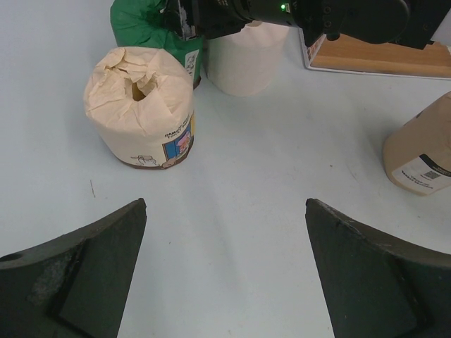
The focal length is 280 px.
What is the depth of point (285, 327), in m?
0.322
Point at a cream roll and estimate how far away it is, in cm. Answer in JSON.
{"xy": [141, 105], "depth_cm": 27.4}
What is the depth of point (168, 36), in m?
0.319
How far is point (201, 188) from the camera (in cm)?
37.5
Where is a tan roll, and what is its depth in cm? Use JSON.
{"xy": [422, 155], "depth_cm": 35.3}
